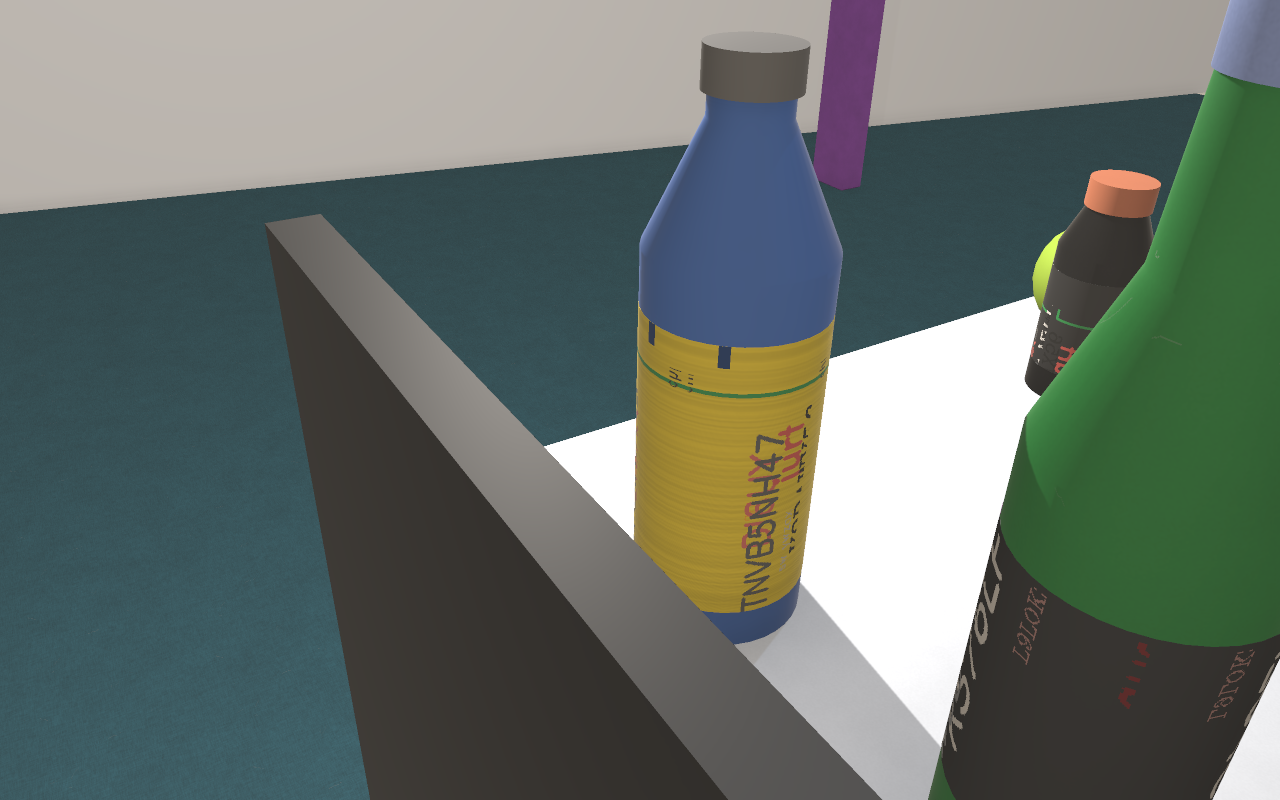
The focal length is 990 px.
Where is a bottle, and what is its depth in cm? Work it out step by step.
Position in the image: (1092, 267)
Edges: (1032, 389), (1140, 173)
Apparent span = √((1140 - 1032)² + (389 - 173)²) = 241 px
Real span ≈ 11.4 cm
Depth = focal length × real span / apparent span = 990 × 11.4 / 241 = 46.8 cm
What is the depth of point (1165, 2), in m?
4.640
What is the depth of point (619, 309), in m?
2.666
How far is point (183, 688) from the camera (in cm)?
148.7
